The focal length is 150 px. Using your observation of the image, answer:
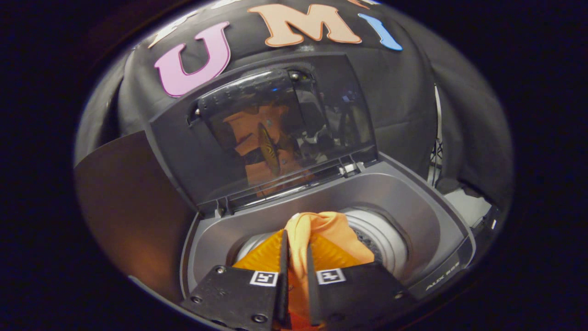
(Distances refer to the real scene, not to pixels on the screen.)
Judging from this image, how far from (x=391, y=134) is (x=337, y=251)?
1.871 feet

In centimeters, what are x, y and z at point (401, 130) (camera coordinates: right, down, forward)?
(42.0, -19.0, 48.8)

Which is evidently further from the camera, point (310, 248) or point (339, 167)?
point (339, 167)

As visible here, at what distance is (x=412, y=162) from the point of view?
0.583m

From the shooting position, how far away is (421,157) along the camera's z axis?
58.1cm

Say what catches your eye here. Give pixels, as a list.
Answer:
- orange cloth (321, 227)
- lid (271, 128)

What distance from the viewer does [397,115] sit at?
0.451m

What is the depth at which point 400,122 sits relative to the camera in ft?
1.540

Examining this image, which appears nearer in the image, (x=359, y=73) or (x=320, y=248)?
(x=320, y=248)

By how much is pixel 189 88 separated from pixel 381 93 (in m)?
0.632

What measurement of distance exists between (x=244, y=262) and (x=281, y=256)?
2.7 centimetres

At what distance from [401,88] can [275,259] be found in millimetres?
678

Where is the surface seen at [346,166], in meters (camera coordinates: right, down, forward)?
(0.094, -0.011, 0.282)

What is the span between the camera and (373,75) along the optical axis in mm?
360

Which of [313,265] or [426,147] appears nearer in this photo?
[313,265]

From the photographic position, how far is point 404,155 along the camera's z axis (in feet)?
1.820

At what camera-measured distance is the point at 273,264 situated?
79mm

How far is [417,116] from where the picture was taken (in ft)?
1.515
